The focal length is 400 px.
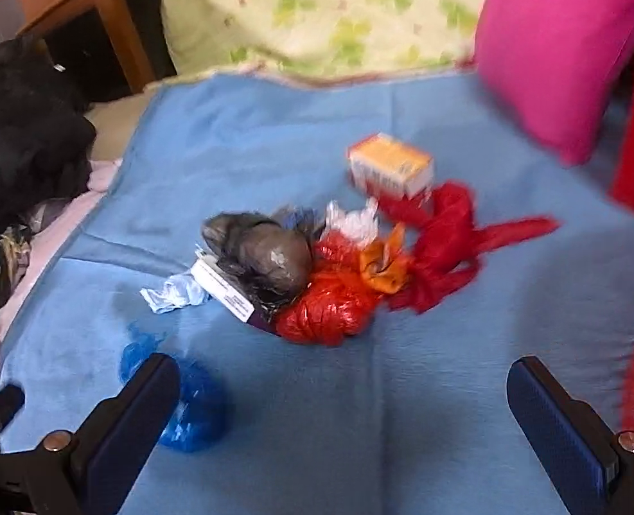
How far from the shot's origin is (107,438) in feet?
0.233

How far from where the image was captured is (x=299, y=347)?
0.993 feet

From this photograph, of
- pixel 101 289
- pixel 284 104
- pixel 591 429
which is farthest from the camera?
pixel 284 104

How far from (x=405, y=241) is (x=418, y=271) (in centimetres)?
5.5

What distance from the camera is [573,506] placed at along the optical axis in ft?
0.198

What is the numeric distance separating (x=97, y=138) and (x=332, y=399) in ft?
2.753

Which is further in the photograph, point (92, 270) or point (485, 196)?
point (92, 270)

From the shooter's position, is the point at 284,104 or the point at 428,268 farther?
the point at 284,104

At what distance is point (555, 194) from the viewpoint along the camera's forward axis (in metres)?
0.346

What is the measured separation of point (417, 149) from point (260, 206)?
20.3cm

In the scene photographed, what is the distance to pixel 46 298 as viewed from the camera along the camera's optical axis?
17.97 inches

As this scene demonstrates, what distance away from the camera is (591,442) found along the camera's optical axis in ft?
0.201

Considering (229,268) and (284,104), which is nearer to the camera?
(229,268)

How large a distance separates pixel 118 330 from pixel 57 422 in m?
0.122

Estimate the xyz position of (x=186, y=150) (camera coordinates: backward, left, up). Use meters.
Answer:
(-0.659, 0.234, 0.188)

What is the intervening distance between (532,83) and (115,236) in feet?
1.934

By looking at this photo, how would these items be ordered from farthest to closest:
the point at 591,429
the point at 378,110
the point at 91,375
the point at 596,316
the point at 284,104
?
the point at 284,104 > the point at 378,110 > the point at 91,375 > the point at 596,316 > the point at 591,429

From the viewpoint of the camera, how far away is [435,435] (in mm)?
224

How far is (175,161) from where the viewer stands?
646mm

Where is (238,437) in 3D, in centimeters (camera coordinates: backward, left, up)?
(-25.9, 5.7, -12.9)

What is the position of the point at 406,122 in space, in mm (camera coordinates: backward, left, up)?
(-525, -125, 190)

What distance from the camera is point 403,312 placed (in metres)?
0.300

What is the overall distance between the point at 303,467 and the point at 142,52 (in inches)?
43.29
